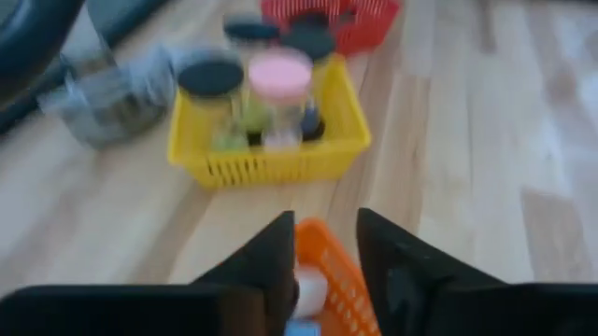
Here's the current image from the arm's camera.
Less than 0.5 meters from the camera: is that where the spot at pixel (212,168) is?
Yes.
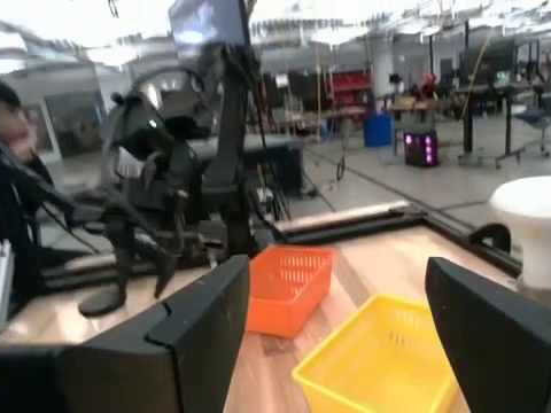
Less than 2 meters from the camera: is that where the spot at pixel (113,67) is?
No.
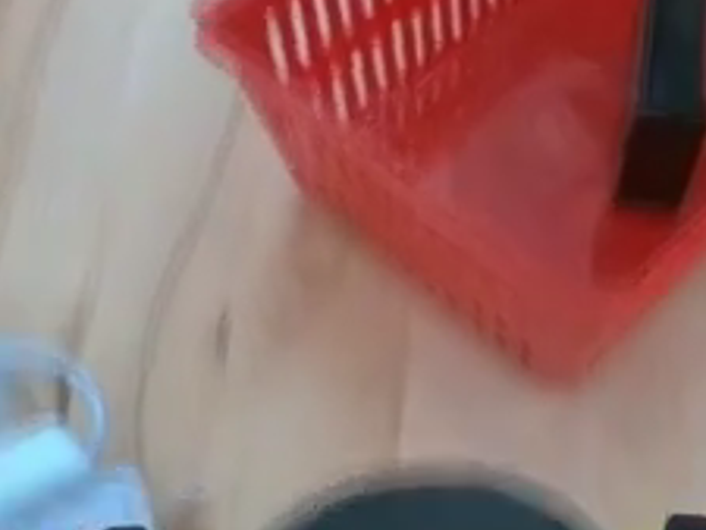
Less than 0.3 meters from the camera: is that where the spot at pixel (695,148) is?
Yes.
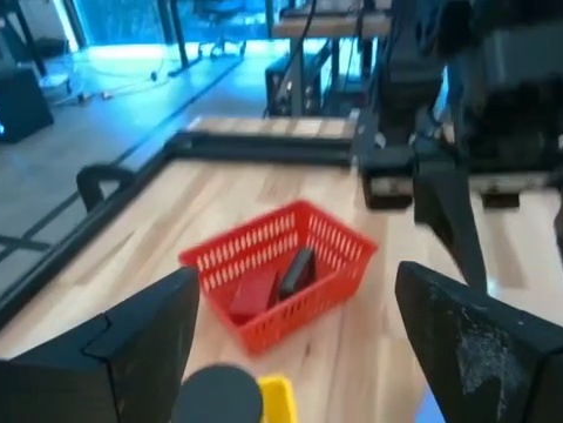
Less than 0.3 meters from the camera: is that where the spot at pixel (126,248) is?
No.
